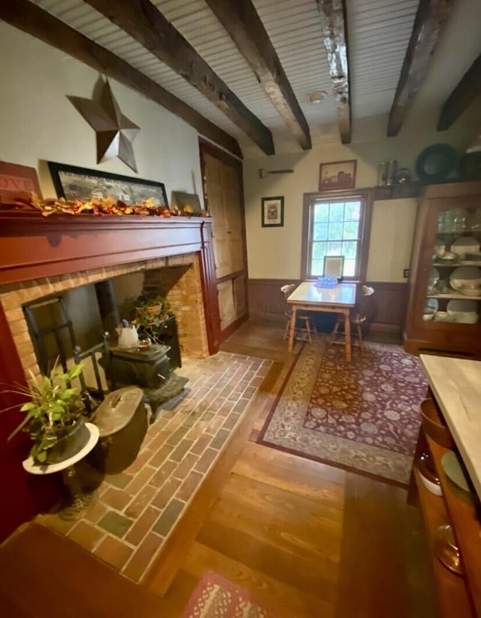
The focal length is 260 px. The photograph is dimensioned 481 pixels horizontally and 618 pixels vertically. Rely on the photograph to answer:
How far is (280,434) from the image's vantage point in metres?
2.11

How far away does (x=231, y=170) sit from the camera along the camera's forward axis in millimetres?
3859

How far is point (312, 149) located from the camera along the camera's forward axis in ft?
12.2

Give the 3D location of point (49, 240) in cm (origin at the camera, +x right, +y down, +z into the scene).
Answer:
(-110, -39, 152)

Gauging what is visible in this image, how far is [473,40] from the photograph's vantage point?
184 cm

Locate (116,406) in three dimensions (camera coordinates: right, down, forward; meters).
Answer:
(-0.89, 0.70, 1.88)

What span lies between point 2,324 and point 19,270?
0.29 metres

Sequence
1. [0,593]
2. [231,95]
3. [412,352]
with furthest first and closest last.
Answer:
1. [412,352]
2. [231,95]
3. [0,593]

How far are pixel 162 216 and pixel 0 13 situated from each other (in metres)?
1.29

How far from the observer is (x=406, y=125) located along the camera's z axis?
3.22 metres

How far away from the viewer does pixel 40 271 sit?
150 centimetres

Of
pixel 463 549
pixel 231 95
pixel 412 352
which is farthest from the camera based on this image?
pixel 412 352

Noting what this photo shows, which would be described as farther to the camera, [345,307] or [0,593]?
[345,307]

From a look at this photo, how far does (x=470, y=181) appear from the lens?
8.69ft

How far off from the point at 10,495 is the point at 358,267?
13.7 ft

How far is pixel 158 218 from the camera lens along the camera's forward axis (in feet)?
7.31

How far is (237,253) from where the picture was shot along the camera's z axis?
4168 mm

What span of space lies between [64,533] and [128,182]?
2413 mm

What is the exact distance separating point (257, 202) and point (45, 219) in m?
3.29

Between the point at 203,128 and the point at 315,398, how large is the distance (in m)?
3.19

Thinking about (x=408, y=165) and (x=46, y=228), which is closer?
(x=46, y=228)

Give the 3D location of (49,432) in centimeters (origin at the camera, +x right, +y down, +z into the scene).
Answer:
(-102, 66, 140)
